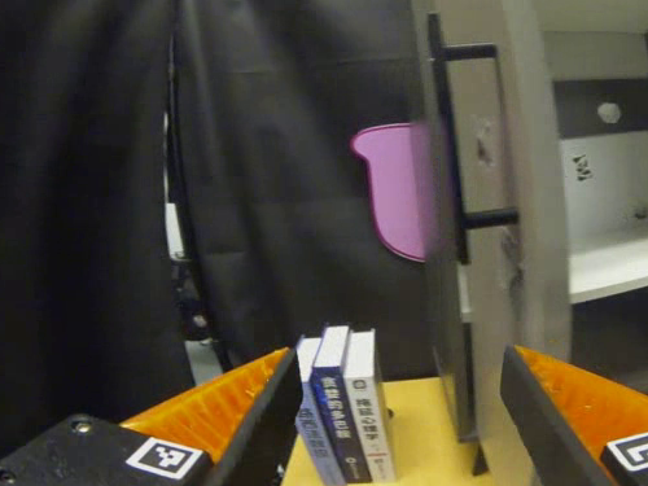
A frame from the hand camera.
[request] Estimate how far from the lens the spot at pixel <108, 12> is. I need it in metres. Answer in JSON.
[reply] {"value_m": 0.495}
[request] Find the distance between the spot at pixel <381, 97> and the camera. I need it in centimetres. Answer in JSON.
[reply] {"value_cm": 67.9}
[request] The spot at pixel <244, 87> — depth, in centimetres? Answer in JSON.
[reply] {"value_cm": 69.5}
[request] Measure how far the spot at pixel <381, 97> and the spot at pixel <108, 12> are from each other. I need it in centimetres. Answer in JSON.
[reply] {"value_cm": 50.6}
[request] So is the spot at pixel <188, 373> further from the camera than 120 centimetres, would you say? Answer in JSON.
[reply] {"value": false}
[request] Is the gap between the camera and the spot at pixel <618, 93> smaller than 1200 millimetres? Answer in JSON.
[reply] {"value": true}
